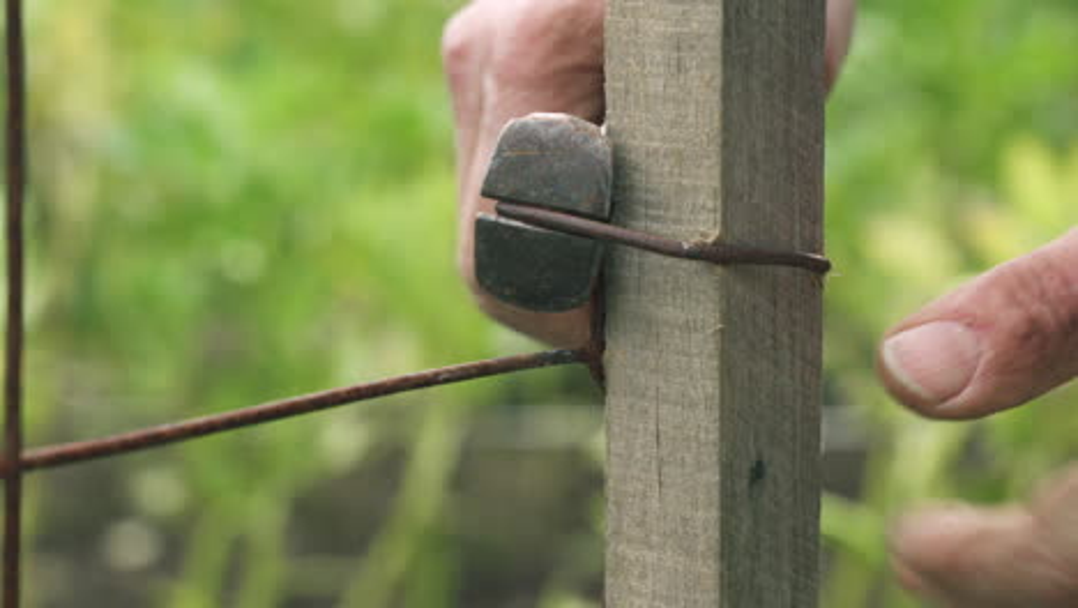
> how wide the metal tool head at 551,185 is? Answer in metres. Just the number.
0.019
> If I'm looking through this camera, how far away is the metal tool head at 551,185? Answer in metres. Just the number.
0.387
